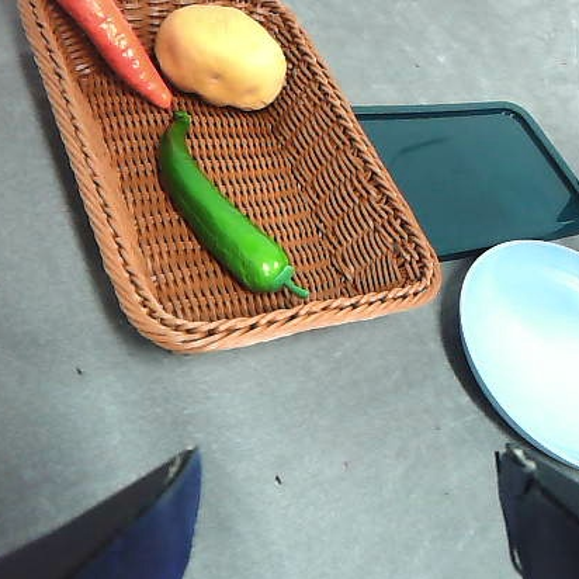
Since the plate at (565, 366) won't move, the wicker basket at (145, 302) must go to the right in the image to meet it.
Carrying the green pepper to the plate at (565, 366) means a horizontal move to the right in the frame.
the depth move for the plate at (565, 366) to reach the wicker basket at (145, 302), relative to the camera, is closer
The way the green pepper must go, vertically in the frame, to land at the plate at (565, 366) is down.
